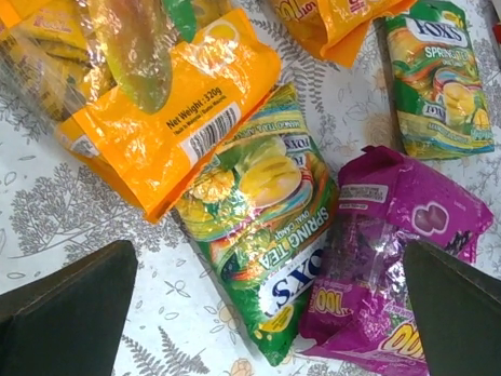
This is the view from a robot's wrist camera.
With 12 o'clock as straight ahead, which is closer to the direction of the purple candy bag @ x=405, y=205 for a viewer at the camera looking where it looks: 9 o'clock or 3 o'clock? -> 3 o'clock.
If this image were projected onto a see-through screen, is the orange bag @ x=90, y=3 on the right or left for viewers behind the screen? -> Right.
